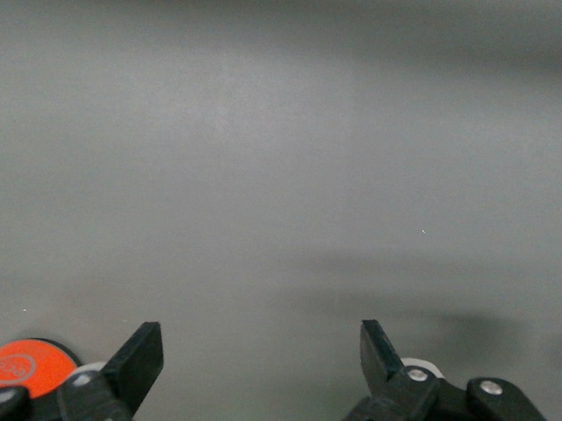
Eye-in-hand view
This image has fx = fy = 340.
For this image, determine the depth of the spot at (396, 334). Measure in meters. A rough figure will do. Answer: Close to 0.60 meters.
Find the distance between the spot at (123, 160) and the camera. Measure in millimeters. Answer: Roughly 575 millimeters.
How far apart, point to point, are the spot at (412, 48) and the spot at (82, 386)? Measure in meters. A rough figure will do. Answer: approx 0.60 meters
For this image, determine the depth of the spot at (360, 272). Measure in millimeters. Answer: Around 589 millimeters.
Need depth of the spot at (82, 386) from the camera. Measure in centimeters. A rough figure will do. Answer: The camera is 10 centimeters from the spot at (82, 386).
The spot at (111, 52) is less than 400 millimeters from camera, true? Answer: no
